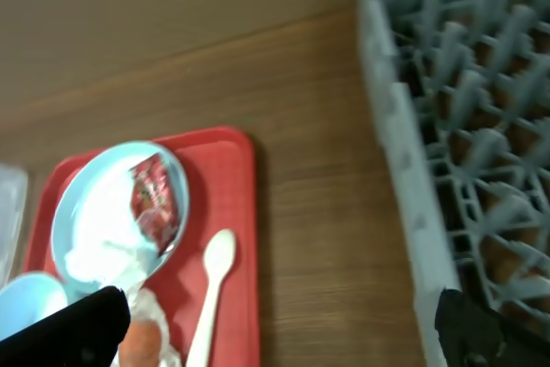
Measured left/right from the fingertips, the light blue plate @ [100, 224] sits 22.3cm left.
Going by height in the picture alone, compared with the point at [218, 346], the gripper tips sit higher.
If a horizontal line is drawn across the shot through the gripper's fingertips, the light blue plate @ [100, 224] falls above it.
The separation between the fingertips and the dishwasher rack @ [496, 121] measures 32.0cm.
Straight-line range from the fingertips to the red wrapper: 31.4cm.
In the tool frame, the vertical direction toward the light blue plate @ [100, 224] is down.
